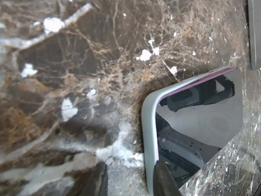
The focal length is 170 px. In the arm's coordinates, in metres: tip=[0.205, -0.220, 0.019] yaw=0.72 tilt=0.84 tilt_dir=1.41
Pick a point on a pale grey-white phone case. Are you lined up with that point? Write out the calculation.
Pale grey-white phone case: at (149, 123)
Going straight down, the gripper lands at: (113, 164)
Gap right in the image ≈ 0.021 m
Gap up in the image ≈ 0.022 m
Image right, in the arm's axes = (cos(yaw), sin(yaw)) = (cos(0.72), sin(0.72)) = (0.752, 0.659)
Image up, in the arm's axes = (-sin(yaw), cos(yaw)) = (-0.659, 0.752)
Move = gap right × image right + gap up × image up = 0.021 × (0.752, 0.659) + 0.022 × (-0.659, 0.752) = (0.001, 0.030) m
Target = tip + move = (0.205, -0.220) + (0.001, 0.030) = (0.206, -0.190) m
Distance to move = √(0.001² + 0.030²) = 0.030 m
Lined up (within 0.02 m)? 0.030 ≥ 0.02, so no
